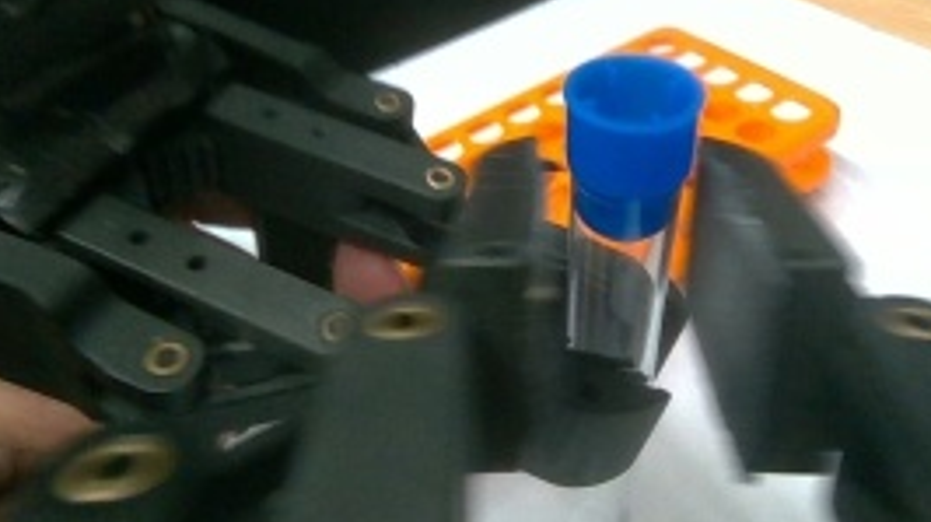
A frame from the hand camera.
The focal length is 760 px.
- the blue cap depth from viewpoint: 0.077m
- required jaw opening for the blue cap: 0.012m
- the blue cap measured length: 0.019m
